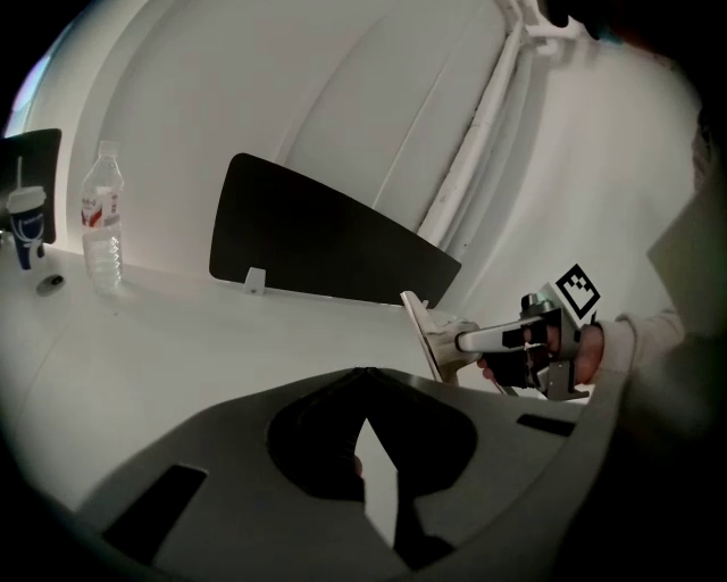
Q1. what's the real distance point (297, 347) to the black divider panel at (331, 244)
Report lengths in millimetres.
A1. 234

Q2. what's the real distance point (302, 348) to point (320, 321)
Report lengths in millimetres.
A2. 100

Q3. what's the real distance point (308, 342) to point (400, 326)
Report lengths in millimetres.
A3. 319

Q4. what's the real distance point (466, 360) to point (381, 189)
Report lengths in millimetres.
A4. 528

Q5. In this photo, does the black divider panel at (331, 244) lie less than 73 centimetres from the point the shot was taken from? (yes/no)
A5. Yes

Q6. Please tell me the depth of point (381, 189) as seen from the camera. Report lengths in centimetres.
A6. 50.9

